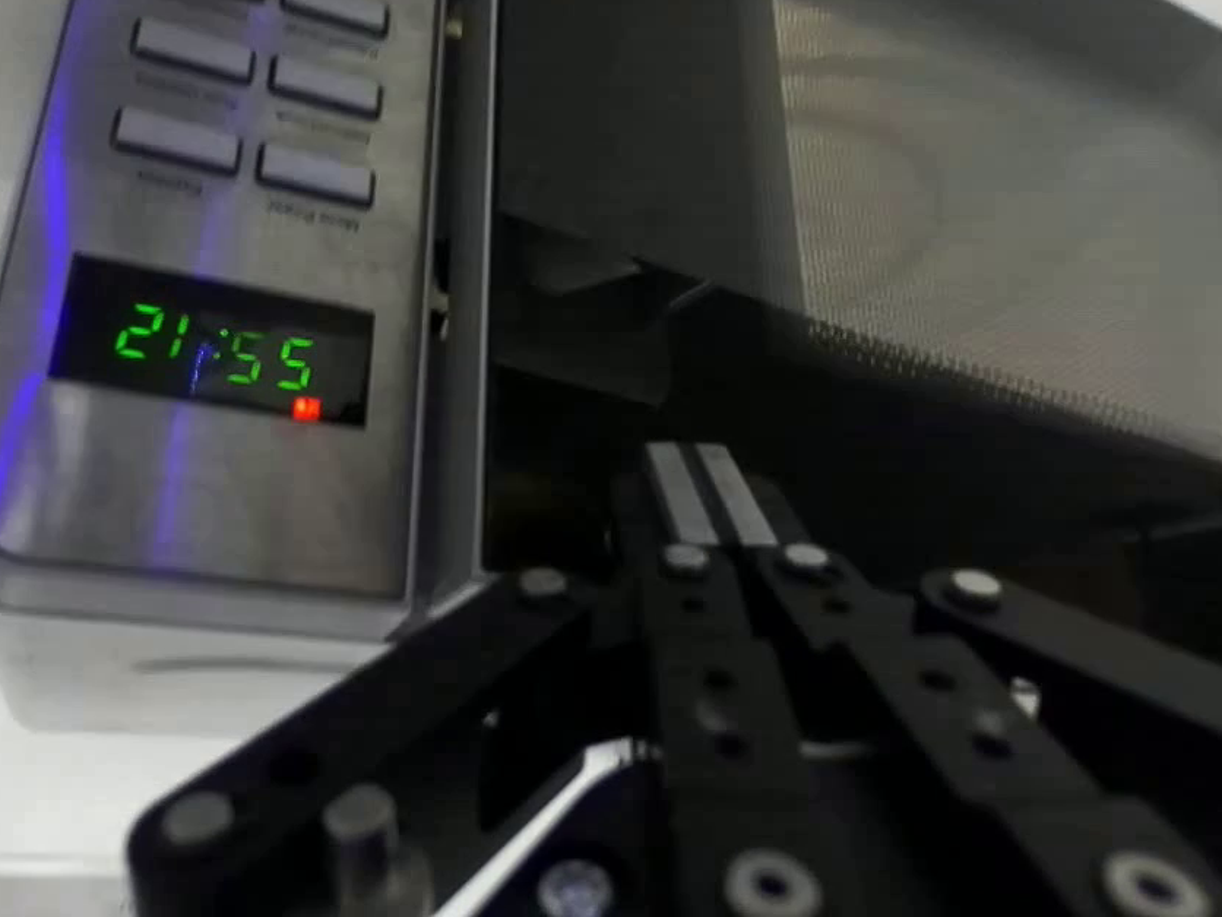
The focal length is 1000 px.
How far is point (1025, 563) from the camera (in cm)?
21.9
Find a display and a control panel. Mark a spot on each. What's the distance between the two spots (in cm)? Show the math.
Display: pixel (214, 347), depth ≈ 18.1 cm
Control panel: pixel (241, 493), depth ≈ 17.3 cm
Offset in the image plane ≈ 2.7 cm
Depth offset = 18.1 - 17.3 = 0.8 cm
Distance = √(offset in the image plane² + depth offset²) = √(2.7² + 0.8²) = 2.8 cm
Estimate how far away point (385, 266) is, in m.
0.200
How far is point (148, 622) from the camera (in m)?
0.179
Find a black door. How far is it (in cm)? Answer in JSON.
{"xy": [621, 127], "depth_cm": 21.0}
